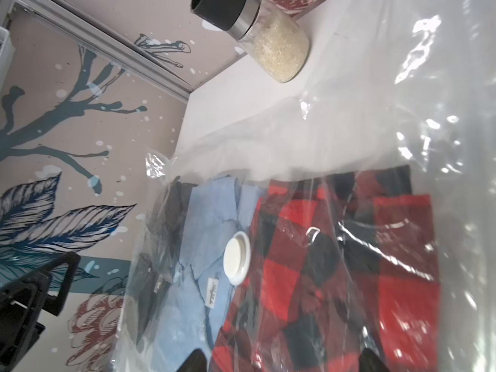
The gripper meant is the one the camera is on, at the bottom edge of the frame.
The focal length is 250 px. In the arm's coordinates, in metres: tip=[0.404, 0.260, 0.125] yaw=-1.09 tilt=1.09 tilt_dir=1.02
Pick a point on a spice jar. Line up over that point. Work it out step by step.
Spice jar: at (263, 29)
Going straight down, the gripper lands at: (395, 350)
Error right in the picture: about -0.065 m
Error up in the picture: about 0.295 m
Picture right, in the arm's axes = (cos(yaw), sin(yaw)) = (cos(-1.09), sin(-1.09)) = (0.462, -0.887)
Picture up, in the arm's axes = (-sin(yaw), cos(yaw)) = (0.887, 0.462)
Move = error right * picture right + error up * picture up = -0.065 * (0.462, -0.887) + 0.295 * (0.887, 0.462) = (0.232, 0.194) m
Target = tip + move = (0.404, 0.260) + (0.232, 0.194) = (0.636, 0.454) m
Length of the move = sqrt(0.232^2 + 0.194^2) = 0.302 m
Lined up before moving (within 0.02 m)? 0.302 >= 0.02, so no
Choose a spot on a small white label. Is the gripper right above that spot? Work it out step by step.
Small white label: at (211, 296)
Going straight down, the gripper lands at: (395, 350)
Error right in the picture: about -0.202 m
Error up in the picture: about 0.046 m
Picture right, in the arm's axes = (cos(yaw), sin(yaw)) = (cos(-1.09), sin(-1.09)) = (0.462, -0.887)
Picture up, in the arm's axes = (-sin(yaw), cos(yaw)) = (0.887, 0.462)
Move = error right * picture right + error up * picture up = -0.202 * (0.462, -0.887) + 0.046 * (0.887, 0.462) = (-0.053, 0.200) m
Target = tip + move = (0.404, 0.260) + (-0.053, 0.200) = (0.351, 0.460) m
Length of the move = sqrt((-0.053)^2 + 0.200^2) = 0.207 m
Lined up (within 0.02 m)? 0.207 >= 0.02, so no
